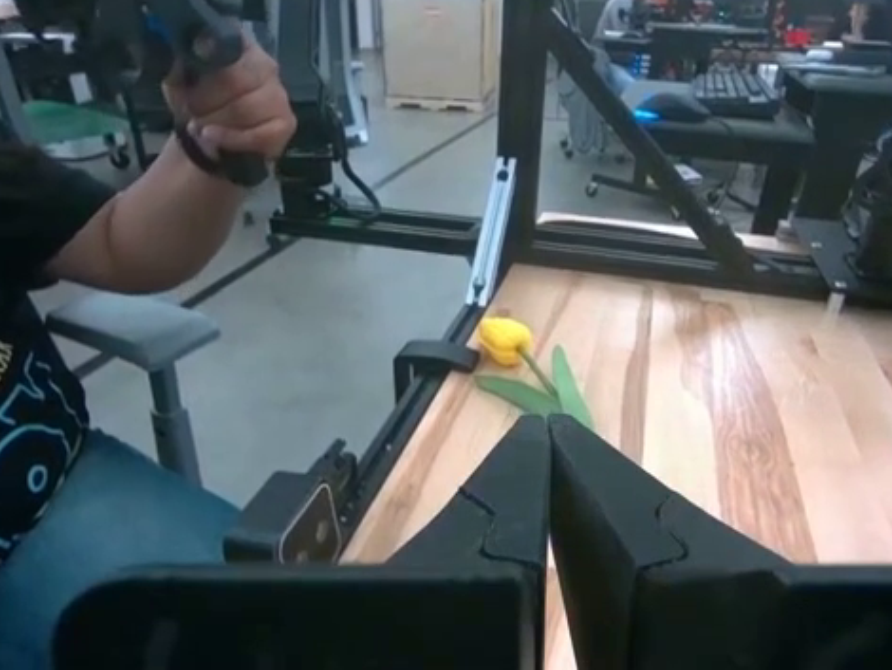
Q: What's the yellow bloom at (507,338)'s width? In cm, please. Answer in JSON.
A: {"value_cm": 4}
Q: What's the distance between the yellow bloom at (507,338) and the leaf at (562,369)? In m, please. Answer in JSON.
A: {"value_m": 0.05}
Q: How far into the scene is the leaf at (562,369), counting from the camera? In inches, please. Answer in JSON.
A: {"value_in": 17}
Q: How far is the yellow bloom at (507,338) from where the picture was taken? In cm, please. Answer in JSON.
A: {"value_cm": 45}
